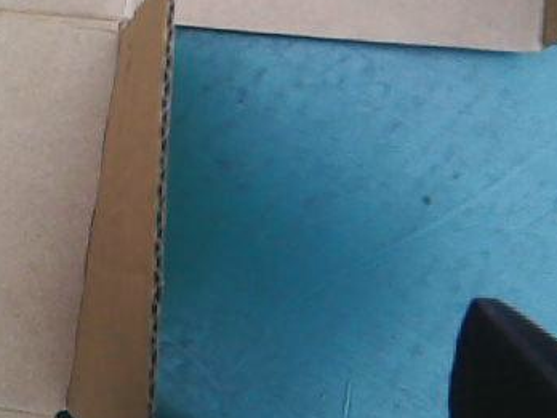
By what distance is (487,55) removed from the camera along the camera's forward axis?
0.664 ft

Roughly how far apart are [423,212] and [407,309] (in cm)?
2.5

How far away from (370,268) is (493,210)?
3.4cm

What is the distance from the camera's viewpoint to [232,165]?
205mm

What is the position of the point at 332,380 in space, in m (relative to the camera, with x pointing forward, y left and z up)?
(0.210, -0.013, -0.043)

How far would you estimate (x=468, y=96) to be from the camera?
20.3cm

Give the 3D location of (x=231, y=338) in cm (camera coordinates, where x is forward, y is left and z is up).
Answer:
(20.9, 1.2, -3.4)

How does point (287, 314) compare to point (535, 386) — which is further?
point (287, 314)

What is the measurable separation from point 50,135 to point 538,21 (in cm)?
12.6

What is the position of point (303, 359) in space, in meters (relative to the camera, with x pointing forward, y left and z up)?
(0.210, -0.006, -0.038)

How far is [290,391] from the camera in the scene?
0.690ft

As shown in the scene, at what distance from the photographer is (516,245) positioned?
0.678 ft

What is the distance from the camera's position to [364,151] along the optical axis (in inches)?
8.05

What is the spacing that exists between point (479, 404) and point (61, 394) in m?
0.127

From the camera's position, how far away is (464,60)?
0.664 ft

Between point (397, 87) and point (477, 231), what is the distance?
0.041 metres

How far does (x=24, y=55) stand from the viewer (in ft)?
0.654

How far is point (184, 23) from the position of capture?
0.657ft

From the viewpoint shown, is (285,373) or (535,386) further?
(285,373)

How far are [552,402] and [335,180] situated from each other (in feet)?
0.366
